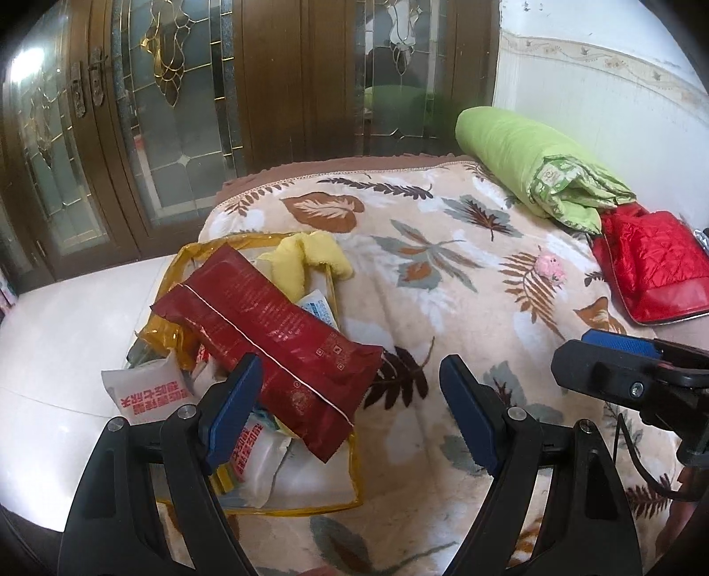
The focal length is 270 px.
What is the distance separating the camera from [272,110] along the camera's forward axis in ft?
2.527

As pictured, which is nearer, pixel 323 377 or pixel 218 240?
pixel 323 377

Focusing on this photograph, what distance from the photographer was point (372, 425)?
211mm

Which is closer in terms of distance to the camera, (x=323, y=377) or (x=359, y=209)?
(x=323, y=377)

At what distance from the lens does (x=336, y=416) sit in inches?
5.80

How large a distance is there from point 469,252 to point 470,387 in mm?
334

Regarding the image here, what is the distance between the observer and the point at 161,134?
0.719 m

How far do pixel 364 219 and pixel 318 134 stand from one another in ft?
2.166

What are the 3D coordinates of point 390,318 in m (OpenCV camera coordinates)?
(0.042, 0.029, 0.288)

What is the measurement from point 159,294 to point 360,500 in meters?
0.270

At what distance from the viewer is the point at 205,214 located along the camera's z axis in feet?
3.295

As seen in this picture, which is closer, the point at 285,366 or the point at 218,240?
the point at 285,366

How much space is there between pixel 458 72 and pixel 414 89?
0.204 m

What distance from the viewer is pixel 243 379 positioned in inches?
3.60

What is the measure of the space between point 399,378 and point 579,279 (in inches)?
14.82

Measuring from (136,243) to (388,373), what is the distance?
1.318 metres

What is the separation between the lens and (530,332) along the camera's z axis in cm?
28.1

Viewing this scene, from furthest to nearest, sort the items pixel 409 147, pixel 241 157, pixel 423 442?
pixel 409 147
pixel 241 157
pixel 423 442

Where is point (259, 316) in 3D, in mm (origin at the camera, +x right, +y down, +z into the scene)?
(-59, 17, 168)

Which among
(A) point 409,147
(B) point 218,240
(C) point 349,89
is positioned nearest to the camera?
(B) point 218,240

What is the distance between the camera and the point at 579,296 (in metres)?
0.325

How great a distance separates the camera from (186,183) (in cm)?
89.3

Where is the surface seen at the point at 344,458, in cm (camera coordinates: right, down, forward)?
(-0.6, 13.2, 18.6)
